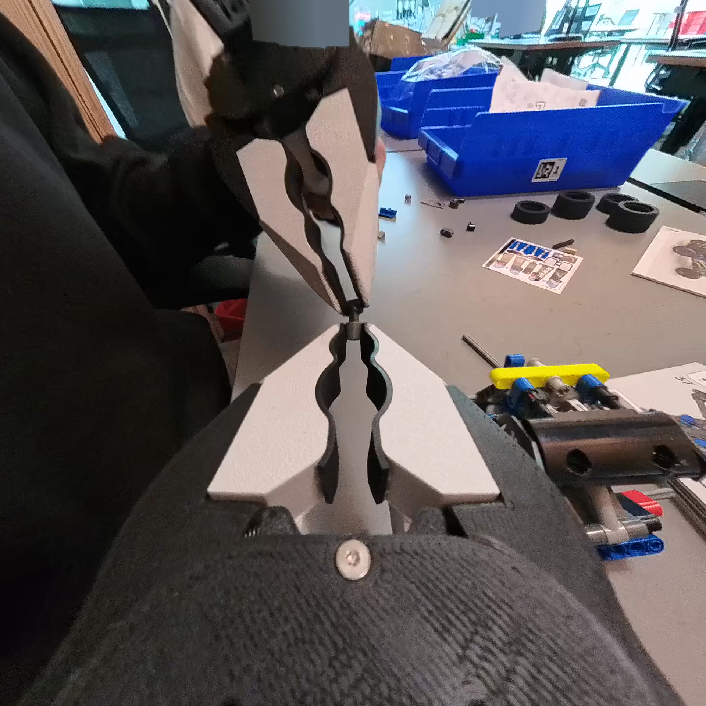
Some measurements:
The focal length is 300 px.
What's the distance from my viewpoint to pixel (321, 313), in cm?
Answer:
27.5
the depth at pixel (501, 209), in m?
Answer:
0.418
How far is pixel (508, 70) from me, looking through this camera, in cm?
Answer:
50.8
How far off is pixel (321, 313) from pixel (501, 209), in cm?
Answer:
32.4
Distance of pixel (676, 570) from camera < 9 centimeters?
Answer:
No.
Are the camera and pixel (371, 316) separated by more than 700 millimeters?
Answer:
No.
